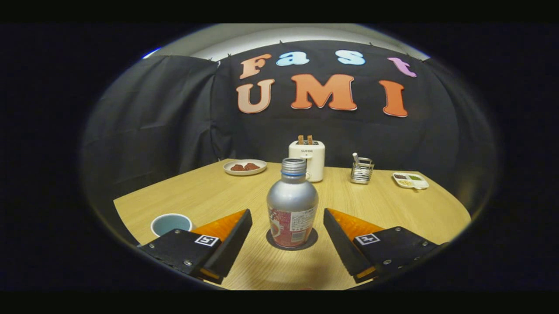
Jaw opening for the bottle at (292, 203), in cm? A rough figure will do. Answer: approx. 7 cm
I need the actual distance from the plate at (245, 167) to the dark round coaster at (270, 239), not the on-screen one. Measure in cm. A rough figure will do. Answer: approx. 50 cm
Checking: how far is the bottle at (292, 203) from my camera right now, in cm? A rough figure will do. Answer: approx. 17 cm
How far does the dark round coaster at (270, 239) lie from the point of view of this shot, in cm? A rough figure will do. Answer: approx. 24 cm
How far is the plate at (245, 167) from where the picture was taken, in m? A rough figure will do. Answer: approx. 0.69 m
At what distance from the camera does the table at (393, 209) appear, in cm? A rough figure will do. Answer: approx. 28 cm
